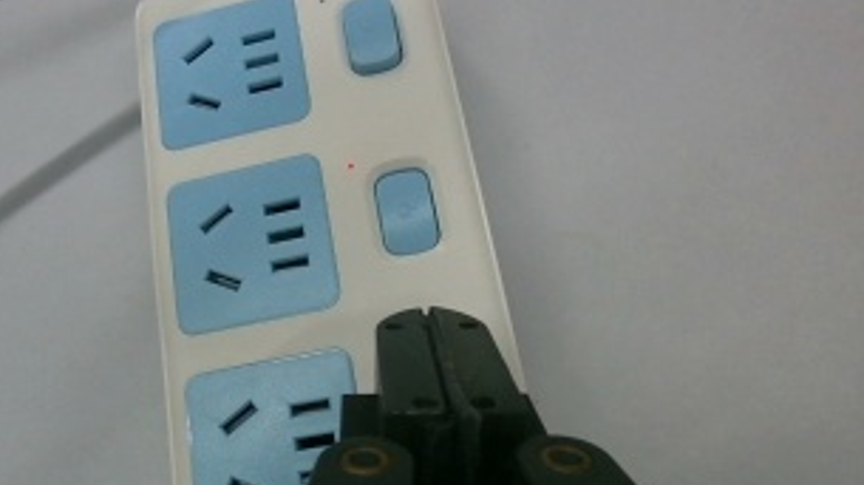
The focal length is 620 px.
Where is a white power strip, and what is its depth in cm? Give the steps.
Location: (315, 233)
Edges: (157, 267), (489, 236)
Span in pixels = √((489 − 157)² + (267 − 236)²) = 333 px
Actual span ≈ 7.0 cm
Depth = focal length × actual span ÷ span in pixels = 620 × 7.0 ÷ 333 = 13.0 cm
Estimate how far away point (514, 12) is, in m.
0.168
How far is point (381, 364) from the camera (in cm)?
8.8
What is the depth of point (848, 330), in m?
0.137
